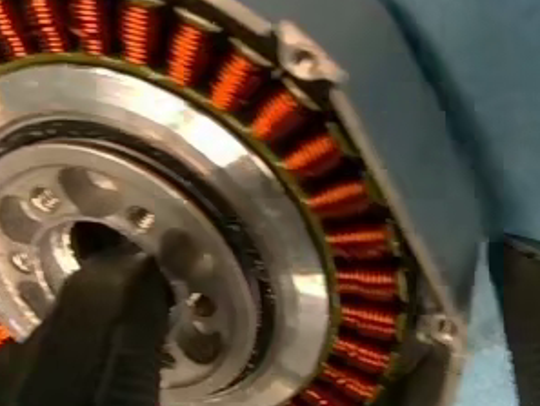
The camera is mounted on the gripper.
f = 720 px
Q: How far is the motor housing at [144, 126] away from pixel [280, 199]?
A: I'd say 2.0 centimetres.
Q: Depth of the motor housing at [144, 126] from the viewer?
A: It's roughly 9.2 centimetres from the lens.
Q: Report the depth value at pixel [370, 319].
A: 10.0 centimetres from the camera.
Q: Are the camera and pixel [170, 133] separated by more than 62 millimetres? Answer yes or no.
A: Yes
